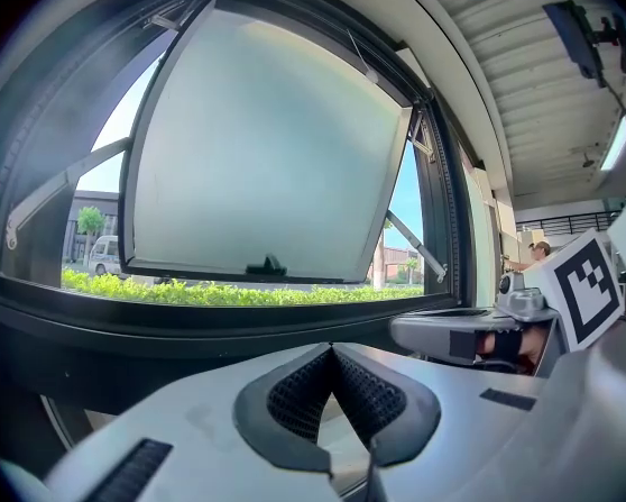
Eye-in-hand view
**Question:** Distance of the spot at pixel [443, 320] from the lens in inches?
**Answer:** 4.0

**Question:** Less than 9.1 inches between the lens and the spot at pixel [286, 345]? Answer yes or no.
**Answer:** Yes.

**Question:** How far does the pane near [267, 153] lie from the point of view of this shot in inches?
**Answer:** 16.4

**Question:** In this picture, how far from the camera is the spot at pixel [425, 246] in inches?
**Answer:** 19.0

**Question:** Can you tell how far the spot at pixel [282, 227] is from the camera in inches?
**Answer:** 19.0

**Question:** checking depth order, the spot at pixel [222, 274] or the spot at pixel [178, 173] nearer the camera?
**Answer:** spot at pixel [178, 173]

**Question:** Could you estimate how far the spot at pixel [366, 244] is from the camera in inches?
**Answer:** 25.2

